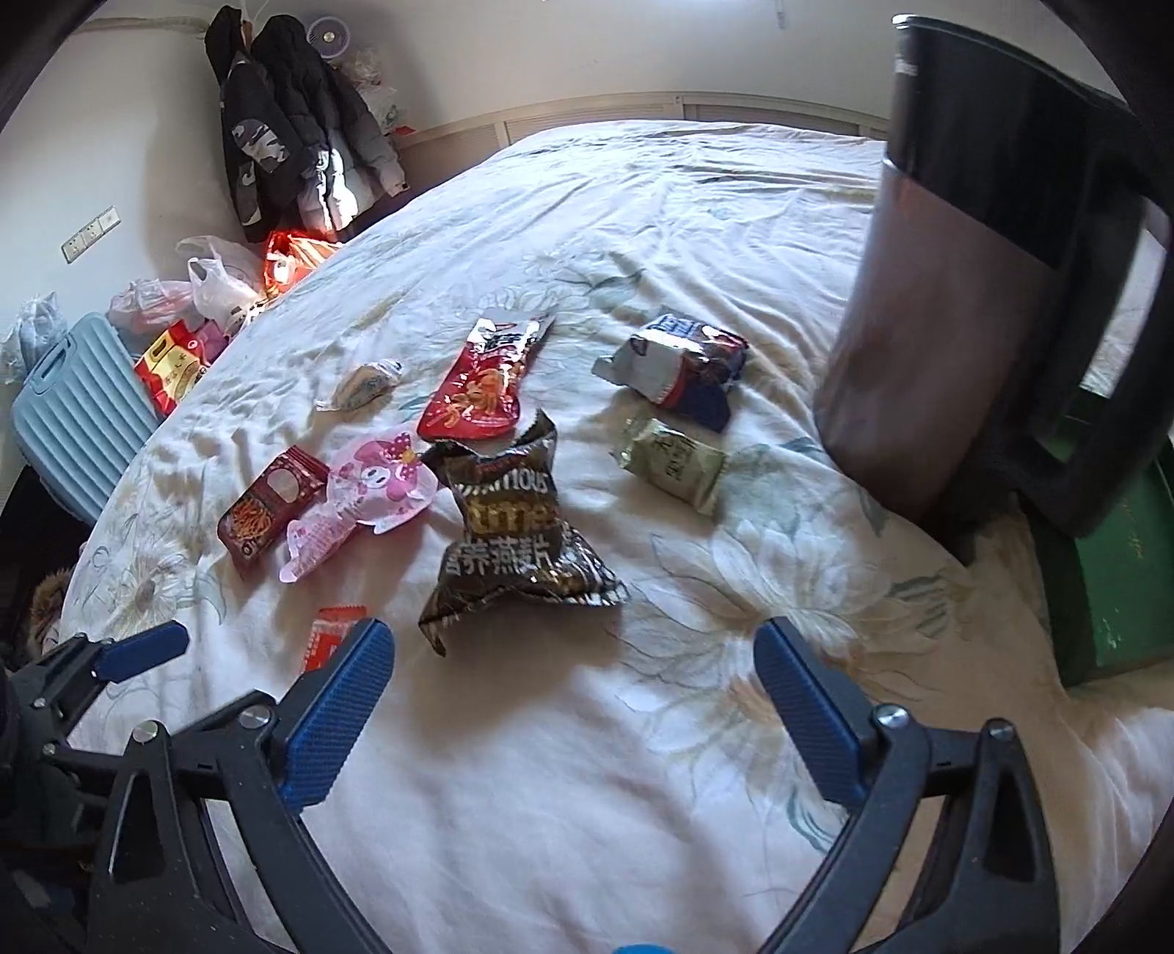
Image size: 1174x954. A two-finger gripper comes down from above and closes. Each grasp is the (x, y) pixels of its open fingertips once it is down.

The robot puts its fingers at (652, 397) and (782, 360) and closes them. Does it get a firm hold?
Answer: No

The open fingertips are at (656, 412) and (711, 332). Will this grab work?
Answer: Yes

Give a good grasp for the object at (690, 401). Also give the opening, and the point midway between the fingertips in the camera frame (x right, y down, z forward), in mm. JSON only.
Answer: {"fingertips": [[685, 423], [750, 341]], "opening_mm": 88, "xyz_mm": [84, -65, 242]}

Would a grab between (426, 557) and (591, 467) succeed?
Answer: Yes

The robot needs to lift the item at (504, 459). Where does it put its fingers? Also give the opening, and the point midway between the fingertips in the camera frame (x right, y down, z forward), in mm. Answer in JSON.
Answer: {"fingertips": [[421, 563], [594, 497]], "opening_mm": 78, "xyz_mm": [-28, 16, 184]}

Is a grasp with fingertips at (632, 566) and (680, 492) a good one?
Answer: No

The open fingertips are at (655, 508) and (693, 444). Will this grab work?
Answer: Yes

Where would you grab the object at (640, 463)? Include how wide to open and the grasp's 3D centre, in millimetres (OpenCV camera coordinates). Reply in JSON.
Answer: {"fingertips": [[610, 451], [743, 481]], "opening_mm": 67, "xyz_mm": [48, -12, 210]}

